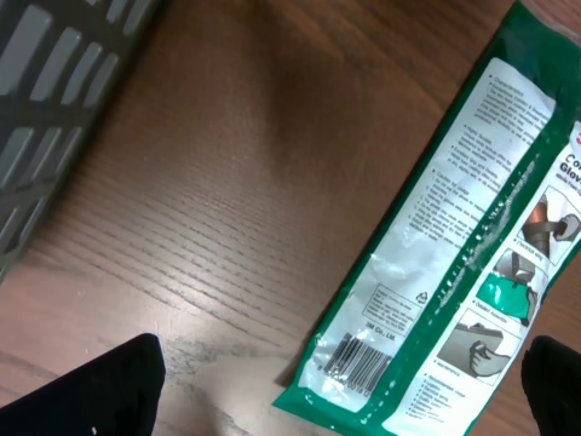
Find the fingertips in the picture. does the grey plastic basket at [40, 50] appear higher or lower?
higher
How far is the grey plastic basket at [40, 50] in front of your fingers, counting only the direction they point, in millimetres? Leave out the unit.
52
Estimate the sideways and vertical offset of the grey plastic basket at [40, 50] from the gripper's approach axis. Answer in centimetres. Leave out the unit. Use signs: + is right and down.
(-8.7, -6.6)
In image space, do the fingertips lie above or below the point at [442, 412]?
above
